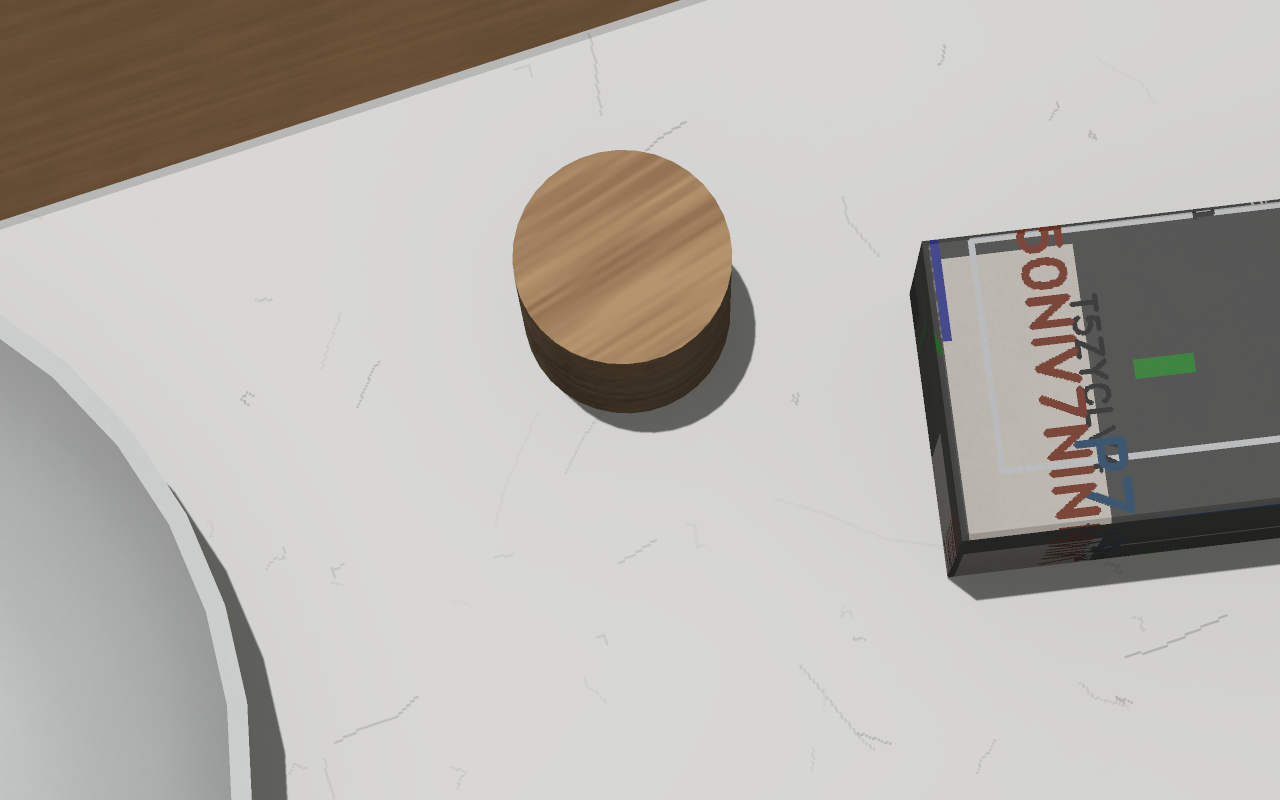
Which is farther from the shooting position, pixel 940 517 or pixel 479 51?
pixel 479 51

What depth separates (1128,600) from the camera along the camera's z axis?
61.4cm

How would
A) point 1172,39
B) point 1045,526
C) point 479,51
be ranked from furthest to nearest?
point 479,51 → point 1172,39 → point 1045,526

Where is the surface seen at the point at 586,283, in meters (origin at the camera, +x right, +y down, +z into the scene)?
(-0.008, -0.017, 0.586)

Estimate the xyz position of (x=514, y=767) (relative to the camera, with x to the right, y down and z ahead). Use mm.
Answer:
(-19, 57, 610)

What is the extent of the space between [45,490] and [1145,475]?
167mm

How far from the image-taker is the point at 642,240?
58.7 centimetres

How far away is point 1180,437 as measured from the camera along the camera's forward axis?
1.905ft

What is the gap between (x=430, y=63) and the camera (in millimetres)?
1340

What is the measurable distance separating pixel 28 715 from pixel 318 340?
0.07 meters

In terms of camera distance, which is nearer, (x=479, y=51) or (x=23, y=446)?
(x=23, y=446)

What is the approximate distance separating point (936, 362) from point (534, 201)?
0.213 ft

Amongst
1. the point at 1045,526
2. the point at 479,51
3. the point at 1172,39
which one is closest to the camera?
the point at 1045,526

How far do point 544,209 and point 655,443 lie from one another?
0.05 m

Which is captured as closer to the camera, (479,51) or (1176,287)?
(1176,287)

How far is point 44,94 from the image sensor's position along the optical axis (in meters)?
1.34

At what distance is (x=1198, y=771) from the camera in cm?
60.8

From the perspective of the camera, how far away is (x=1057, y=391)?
0.58 m

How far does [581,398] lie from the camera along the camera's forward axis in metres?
0.62

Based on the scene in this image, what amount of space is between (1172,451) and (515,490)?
0.347 feet

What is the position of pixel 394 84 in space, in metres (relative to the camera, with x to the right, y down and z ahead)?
(-0.084, -0.108, 1.339)

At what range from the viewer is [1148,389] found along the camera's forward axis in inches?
22.92

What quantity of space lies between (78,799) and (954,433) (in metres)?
0.14
